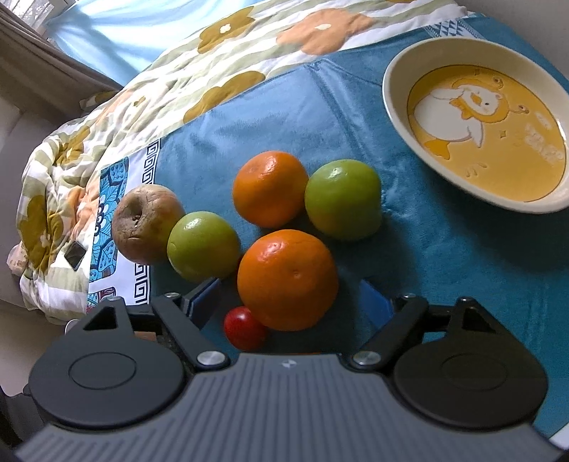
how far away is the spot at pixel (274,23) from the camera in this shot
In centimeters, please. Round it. I'd say 75 cm.
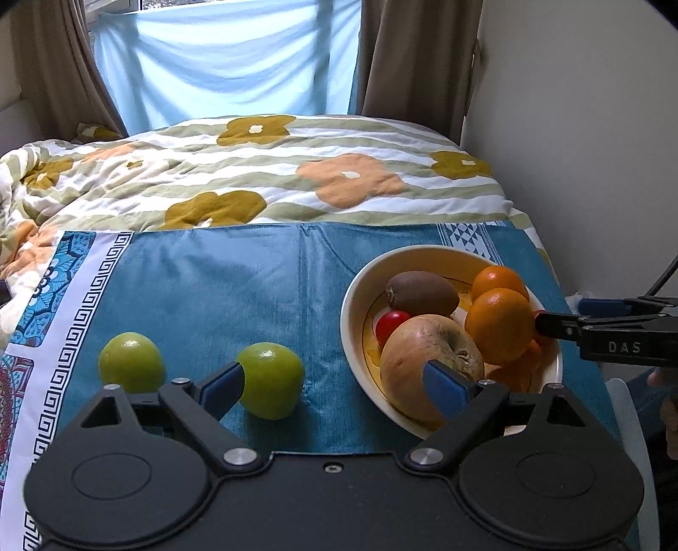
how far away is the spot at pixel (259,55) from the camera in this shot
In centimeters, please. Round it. I'd say 114 cm.
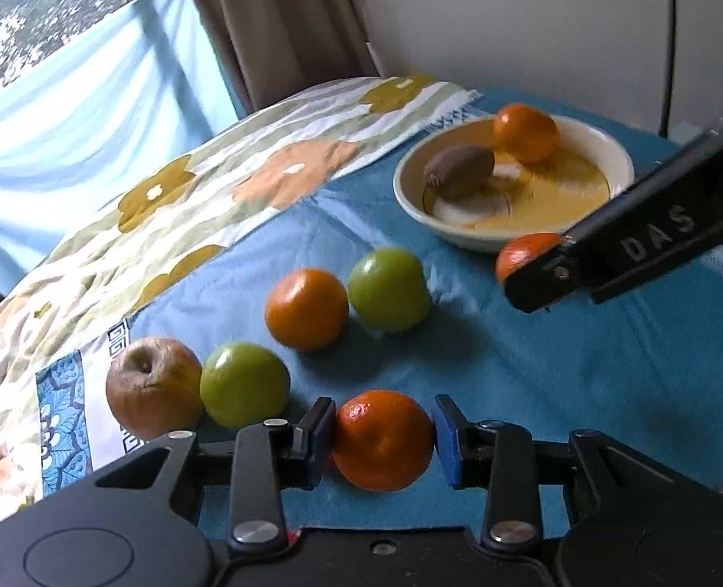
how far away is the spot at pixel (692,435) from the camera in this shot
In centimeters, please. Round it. I'd say 17 cm.
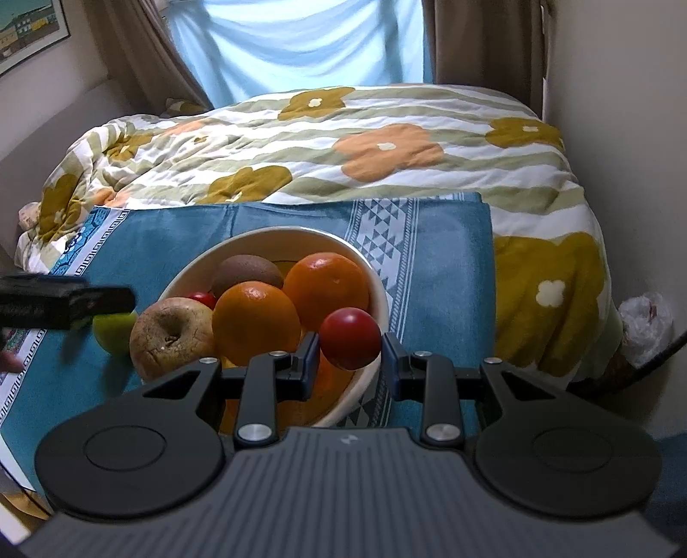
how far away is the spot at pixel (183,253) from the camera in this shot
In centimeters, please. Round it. I'd say 34 cm.
